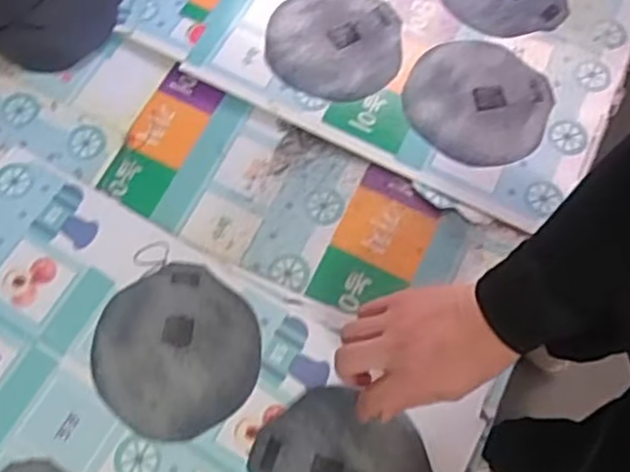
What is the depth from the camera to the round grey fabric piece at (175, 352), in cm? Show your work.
Opposite edges: (175, 262), (175, 443)
Actual size across the view ~ 16.4 cm
Apparent size = 443 - 262 = 181 px
Focal length ~ 680 px
Depth = focal length * actual size / apparent size = 680 * 16.4 / 181 = 61.6 cm
